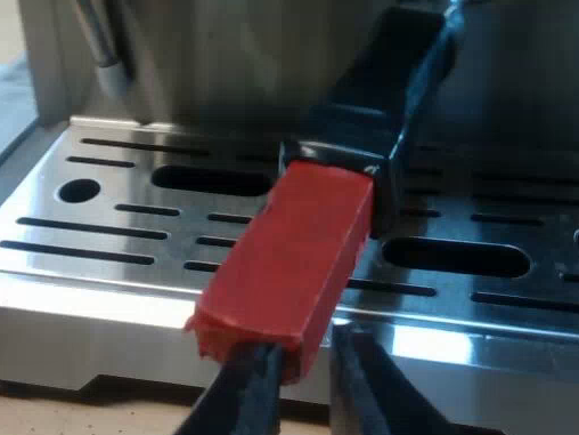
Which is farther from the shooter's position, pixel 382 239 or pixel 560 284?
pixel 382 239

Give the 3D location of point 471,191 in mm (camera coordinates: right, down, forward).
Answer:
(80, -11, 305)

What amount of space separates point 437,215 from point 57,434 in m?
0.178

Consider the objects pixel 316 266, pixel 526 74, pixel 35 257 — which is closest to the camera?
pixel 316 266

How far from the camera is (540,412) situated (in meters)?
0.236

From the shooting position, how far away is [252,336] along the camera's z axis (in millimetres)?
118

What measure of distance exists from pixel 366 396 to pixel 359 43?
0.247m

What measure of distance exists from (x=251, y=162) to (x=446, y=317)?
127 millimetres

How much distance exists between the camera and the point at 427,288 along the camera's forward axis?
0.848ft

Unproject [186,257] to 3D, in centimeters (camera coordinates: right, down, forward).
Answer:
(-4.1, 1.6, 27.6)

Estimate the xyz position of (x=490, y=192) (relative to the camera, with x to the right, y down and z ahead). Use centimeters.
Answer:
(8.8, -1.1, 30.4)

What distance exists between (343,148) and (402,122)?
19mm

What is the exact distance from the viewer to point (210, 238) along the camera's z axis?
11.25 inches

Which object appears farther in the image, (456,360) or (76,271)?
(76,271)

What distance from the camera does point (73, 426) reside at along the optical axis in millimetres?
280

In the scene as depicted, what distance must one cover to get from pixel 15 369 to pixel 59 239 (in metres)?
0.054

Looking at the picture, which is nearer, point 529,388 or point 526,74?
point 529,388

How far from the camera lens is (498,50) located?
30.2 cm

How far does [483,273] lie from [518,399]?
0.054 m

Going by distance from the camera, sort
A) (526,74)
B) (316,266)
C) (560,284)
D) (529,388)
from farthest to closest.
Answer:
(526,74), (560,284), (529,388), (316,266)

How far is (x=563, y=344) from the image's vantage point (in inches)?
9.25

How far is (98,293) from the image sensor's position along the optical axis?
0.262 m

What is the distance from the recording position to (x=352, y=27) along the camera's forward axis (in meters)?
0.309
